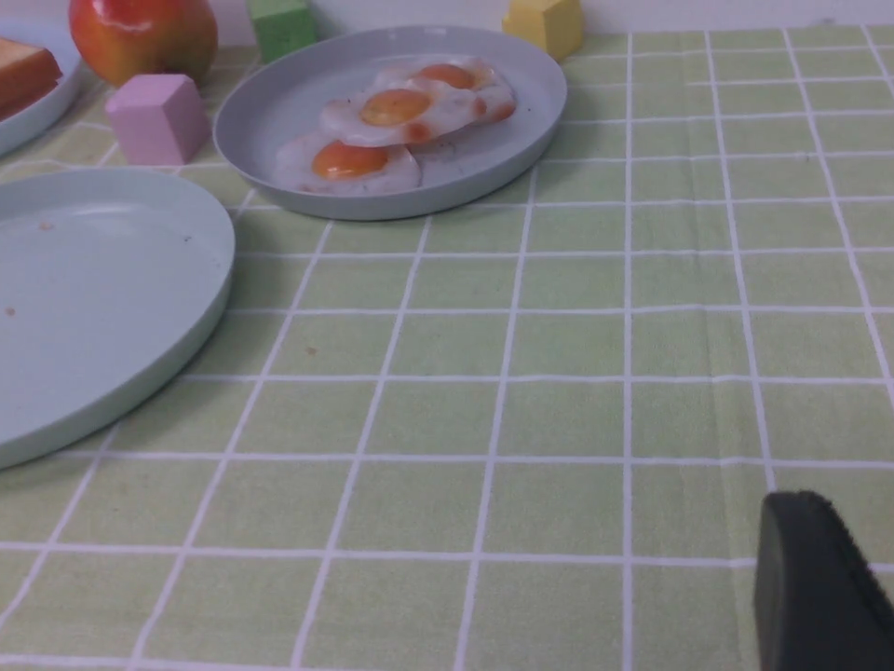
The span of the pink block from edge to edge is 1.9in.
In this image, the depth of the pink block is roughly 17.0in.
